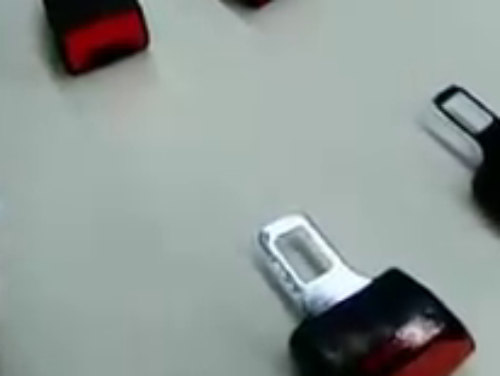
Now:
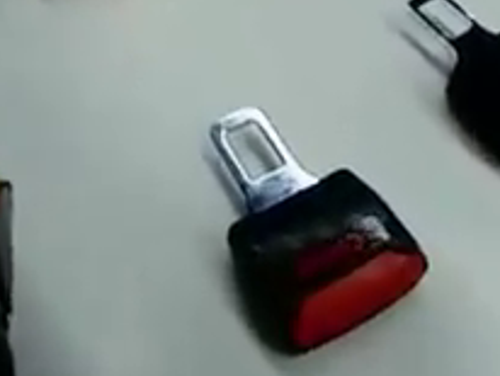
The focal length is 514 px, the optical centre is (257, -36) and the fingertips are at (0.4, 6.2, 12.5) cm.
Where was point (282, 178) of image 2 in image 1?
[334, 281]
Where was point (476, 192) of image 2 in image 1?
out of view
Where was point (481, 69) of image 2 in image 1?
out of view
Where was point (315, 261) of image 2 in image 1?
[381, 357]
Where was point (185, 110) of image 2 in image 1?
[227, 217]
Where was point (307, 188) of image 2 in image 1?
[360, 288]
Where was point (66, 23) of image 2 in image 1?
[91, 125]
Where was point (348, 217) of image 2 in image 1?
[404, 313]
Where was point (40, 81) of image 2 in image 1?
[73, 187]
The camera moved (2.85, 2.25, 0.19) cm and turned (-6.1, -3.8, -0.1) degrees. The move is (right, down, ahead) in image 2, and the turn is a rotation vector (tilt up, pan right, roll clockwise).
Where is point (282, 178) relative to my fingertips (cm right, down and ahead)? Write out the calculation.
In image 1: (334, 281)
Lens distortion: too large to triangulate
Depth by eye ~ 16.5 cm
Right of the camera ~ 0.9 cm
Down from the camera ~ 7.3 cm
Offset = (right, down, depth) - fingertips = (0.9, 7.3, 16.5) - (0.4, 6.2, 12.5) = (0.5, 1.1, 4.0) cm
Between the fingers? no
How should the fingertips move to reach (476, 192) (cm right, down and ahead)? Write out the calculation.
In image 1: out of view, so can't triangulate
Depth by eye ~ 15.8 cm
Right of the camera ~ 7.8 cm
Down from the camera ~ 8.1 cm
Offset = (right, down, depth) - fingertips = (7.8, 8.1, 15.8) - (0.4, 6.2, 12.5) = (7.4, 1.9, 3.3) cm
Between the fingers? no
